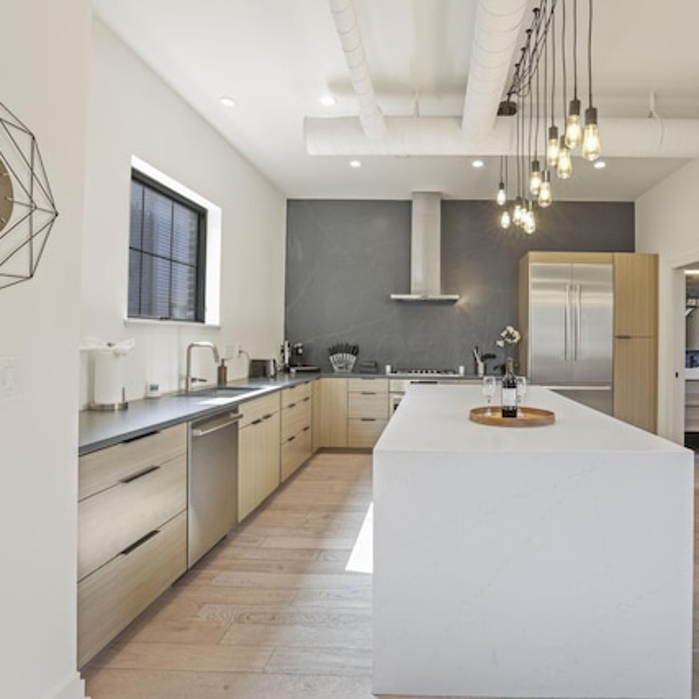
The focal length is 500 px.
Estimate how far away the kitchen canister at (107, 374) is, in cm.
256.4
